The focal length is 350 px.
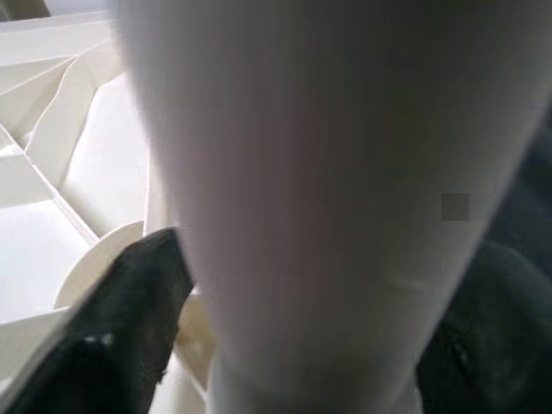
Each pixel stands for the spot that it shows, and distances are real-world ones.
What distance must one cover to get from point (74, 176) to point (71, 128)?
2.33 inches

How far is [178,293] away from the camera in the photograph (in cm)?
7.0

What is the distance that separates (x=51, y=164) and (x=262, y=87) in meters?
0.178

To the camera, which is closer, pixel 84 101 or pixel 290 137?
pixel 290 137

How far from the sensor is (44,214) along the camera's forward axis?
0.178 m

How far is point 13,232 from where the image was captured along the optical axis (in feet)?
0.549

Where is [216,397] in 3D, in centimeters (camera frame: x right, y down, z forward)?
(-1.2, 4.0, 7.2)

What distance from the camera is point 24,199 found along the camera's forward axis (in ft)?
0.608

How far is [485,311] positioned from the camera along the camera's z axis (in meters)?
0.064

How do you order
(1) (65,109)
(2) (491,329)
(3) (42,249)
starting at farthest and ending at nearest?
(1) (65,109), (3) (42,249), (2) (491,329)

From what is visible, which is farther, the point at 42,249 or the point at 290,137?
the point at 42,249

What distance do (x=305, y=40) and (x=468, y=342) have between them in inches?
2.50

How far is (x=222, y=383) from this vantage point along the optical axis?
0.071m

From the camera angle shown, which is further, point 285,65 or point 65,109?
point 65,109

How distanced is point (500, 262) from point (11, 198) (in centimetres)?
21.8

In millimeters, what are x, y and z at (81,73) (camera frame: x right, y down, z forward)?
(-156, -102, 279)

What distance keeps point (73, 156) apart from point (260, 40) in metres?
0.185

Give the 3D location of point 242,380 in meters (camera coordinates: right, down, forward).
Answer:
(-0.007, 0.034, 0.067)

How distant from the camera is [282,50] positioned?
67 mm

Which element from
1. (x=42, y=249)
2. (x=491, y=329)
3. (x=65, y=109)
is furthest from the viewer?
(x=65, y=109)

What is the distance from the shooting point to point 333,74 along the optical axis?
0.215 feet

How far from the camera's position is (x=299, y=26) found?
0.066m

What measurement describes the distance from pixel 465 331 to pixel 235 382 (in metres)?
0.044
